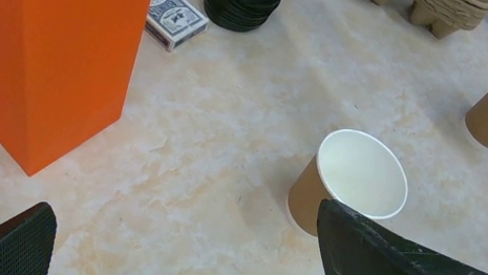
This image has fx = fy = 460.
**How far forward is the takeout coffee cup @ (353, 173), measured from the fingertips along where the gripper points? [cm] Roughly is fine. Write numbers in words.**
Nineteen centimetres.

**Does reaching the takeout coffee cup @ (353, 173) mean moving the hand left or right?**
Right.

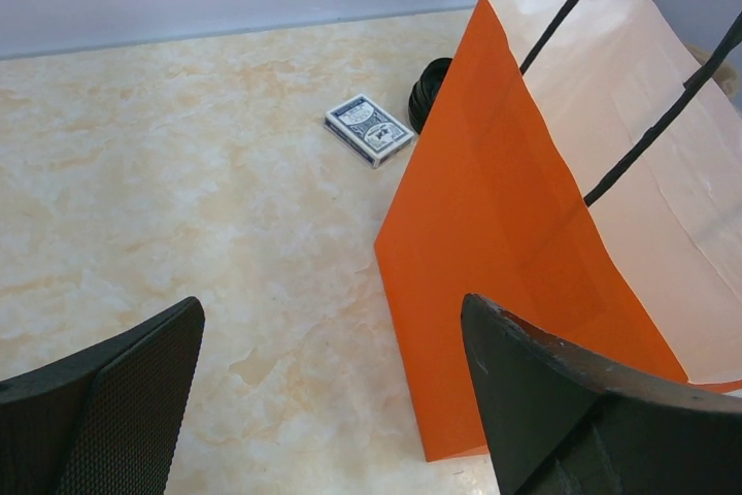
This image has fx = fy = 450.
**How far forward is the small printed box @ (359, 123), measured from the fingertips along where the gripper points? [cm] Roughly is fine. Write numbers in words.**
Thirty-seven centimetres.

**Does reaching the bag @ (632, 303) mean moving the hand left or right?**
Right.

